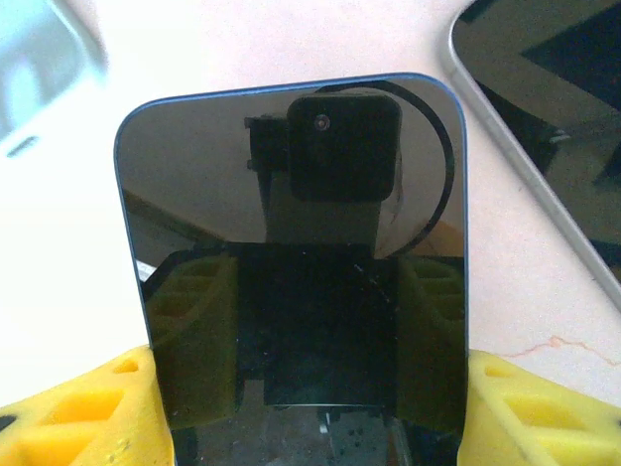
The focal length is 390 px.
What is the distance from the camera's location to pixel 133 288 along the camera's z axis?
12.8 centimetres

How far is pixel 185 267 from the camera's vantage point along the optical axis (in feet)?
0.28

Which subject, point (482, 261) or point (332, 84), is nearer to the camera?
point (332, 84)

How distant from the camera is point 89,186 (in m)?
0.13

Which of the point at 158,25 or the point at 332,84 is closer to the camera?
the point at 332,84

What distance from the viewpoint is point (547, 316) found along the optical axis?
0.13 m

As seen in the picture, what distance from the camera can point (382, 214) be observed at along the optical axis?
0.08 metres

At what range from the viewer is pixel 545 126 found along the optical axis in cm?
11.6

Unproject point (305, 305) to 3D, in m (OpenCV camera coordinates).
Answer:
(-0.001, 0.016, 0.084)

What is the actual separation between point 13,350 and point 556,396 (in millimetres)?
157

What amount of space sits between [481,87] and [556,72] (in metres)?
0.02

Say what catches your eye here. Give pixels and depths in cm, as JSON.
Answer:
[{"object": "silver-edged phone", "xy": [551, 86], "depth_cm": 11.4}, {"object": "dark blue phone", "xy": [293, 255], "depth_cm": 8.2}]

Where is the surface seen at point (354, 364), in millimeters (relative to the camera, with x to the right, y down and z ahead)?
(10, 29, 86)

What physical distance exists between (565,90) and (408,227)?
7.8 cm

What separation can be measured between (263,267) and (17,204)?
0.10 meters

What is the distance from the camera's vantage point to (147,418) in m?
0.06

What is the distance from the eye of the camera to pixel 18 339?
130mm

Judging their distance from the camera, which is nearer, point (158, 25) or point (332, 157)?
point (332, 157)
